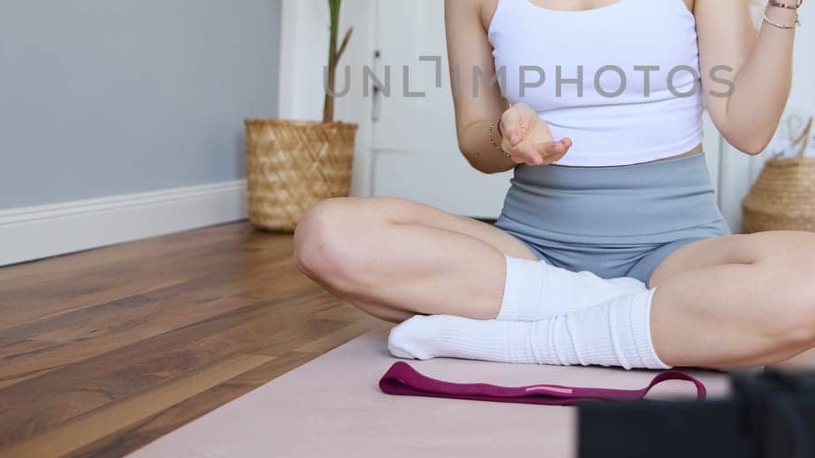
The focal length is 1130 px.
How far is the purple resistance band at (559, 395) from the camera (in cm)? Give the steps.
Opposite edges: (379, 381), (706, 391)
Physical span ~ 38.4 cm
Span in the image = sqrt((706 - 379)**2 + (391 - 381)**2) = 327 px
Depth = focal length * physical span / span in the image = 1130 * 38.4 / 327 = 132.7 cm
